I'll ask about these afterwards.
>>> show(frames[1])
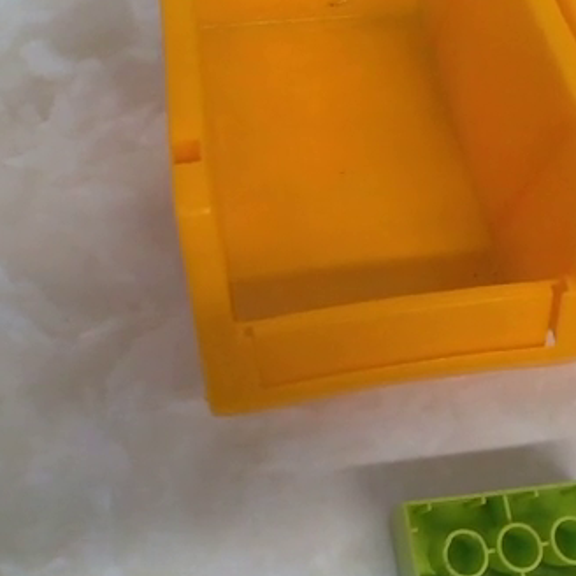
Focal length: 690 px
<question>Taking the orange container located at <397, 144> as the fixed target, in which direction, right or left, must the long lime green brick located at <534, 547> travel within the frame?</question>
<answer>Left.</answer>
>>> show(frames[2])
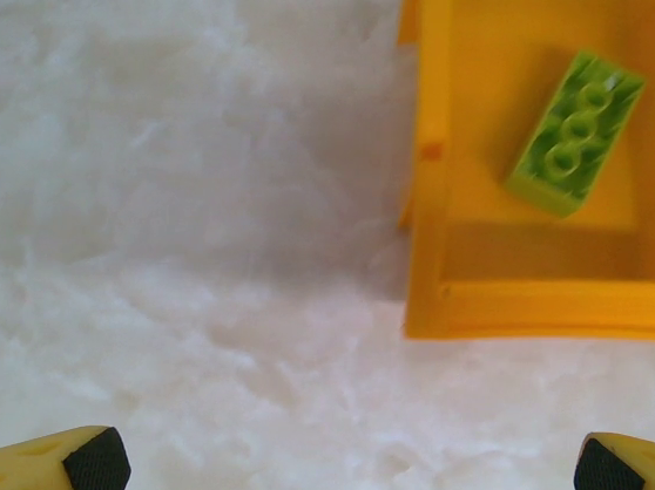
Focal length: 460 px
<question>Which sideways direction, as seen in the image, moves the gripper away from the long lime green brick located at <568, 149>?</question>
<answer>Left.</answer>
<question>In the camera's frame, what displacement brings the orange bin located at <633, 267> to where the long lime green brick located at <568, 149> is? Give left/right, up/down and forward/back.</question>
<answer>Left: 36 millimetres, up: 49 millimetres and back: 14 millimetres.</answer>
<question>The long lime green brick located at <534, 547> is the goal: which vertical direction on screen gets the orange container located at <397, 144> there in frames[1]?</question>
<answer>Down.</answer>
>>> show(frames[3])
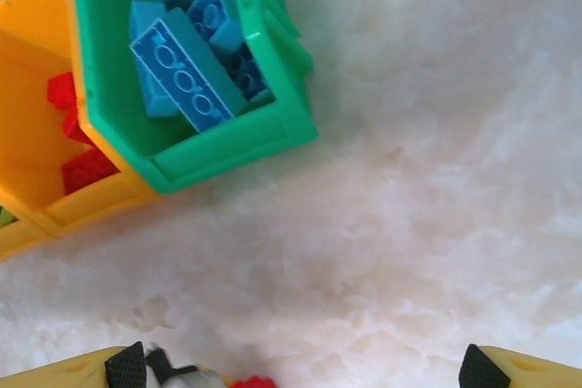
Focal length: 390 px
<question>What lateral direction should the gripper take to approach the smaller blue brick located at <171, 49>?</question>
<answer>Left.</answer>
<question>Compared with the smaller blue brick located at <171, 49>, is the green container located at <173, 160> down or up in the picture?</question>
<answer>Down.</answer>
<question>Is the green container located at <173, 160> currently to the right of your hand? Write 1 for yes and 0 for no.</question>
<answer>0</answer>
